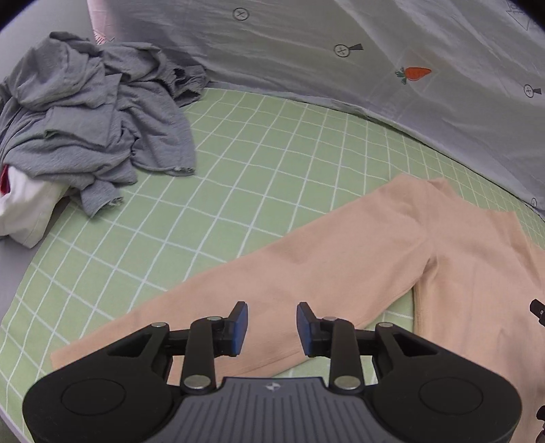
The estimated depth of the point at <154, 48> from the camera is 280 millimeters.
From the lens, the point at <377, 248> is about 260 millimeters away.
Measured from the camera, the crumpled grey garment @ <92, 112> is 237 millimeters away.
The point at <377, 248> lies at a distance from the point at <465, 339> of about 149 millimeters.
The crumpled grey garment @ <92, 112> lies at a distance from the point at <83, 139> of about 53 millimeters.
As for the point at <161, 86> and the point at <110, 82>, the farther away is the point at <161, 86>.
